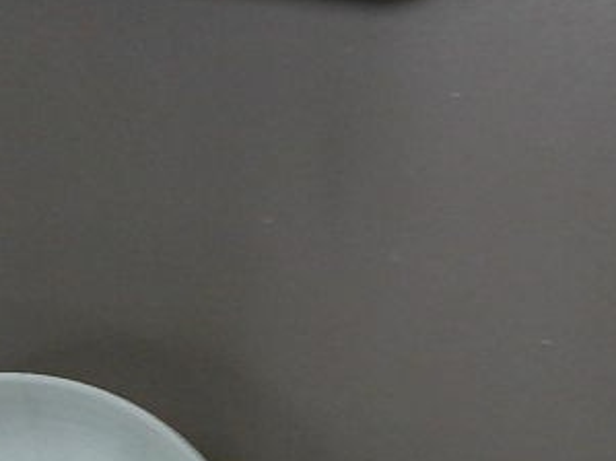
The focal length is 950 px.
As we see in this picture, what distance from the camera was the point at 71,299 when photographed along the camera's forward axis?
0.38m

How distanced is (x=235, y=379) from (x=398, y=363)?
0.208 feet

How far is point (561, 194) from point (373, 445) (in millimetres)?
121

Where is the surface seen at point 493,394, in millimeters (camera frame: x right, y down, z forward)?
(71, 63, 360)

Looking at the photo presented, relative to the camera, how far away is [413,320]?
366mm

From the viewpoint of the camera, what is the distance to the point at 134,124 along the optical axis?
385mm

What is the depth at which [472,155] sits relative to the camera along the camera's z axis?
0.37m

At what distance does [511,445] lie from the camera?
0.36 meters

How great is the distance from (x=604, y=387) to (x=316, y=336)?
0.368ft

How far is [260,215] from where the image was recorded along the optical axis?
1.234 feet

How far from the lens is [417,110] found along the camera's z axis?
377 mm

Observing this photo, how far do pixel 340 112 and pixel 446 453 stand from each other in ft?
0.46

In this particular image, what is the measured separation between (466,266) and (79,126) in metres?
0.16

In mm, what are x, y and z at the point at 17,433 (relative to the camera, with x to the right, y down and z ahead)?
(-110, 77, 362)

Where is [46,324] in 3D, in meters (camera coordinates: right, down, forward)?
(-0.103, 0.037, 0.377)

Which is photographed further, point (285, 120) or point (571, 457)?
point (285, 120)

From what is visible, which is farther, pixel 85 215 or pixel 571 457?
pixel 85 215

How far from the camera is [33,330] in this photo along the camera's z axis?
37.7 centimetres

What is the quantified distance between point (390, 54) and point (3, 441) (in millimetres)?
212

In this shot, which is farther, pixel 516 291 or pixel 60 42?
pixel 60 42

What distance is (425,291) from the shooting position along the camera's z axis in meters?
0.37
